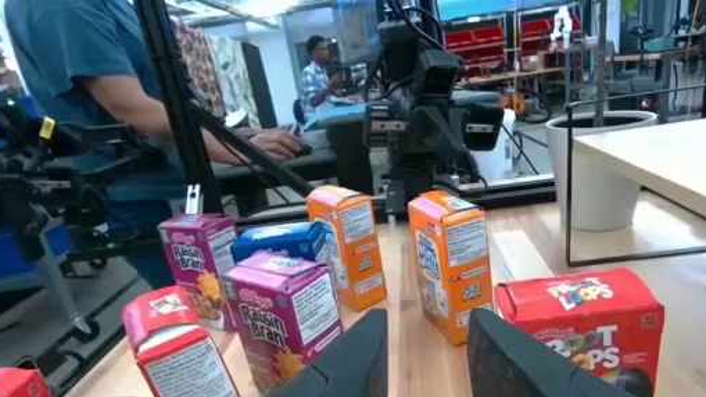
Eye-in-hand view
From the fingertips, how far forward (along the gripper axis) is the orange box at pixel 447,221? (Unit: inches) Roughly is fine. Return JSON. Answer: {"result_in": 10}
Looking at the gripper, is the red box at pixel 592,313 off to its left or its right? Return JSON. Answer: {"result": "right"}
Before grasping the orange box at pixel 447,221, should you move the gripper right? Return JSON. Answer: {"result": true}
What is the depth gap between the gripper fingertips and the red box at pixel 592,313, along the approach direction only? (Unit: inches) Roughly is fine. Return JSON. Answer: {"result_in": 3}
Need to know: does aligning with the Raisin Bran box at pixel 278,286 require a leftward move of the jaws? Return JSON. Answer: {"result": true}
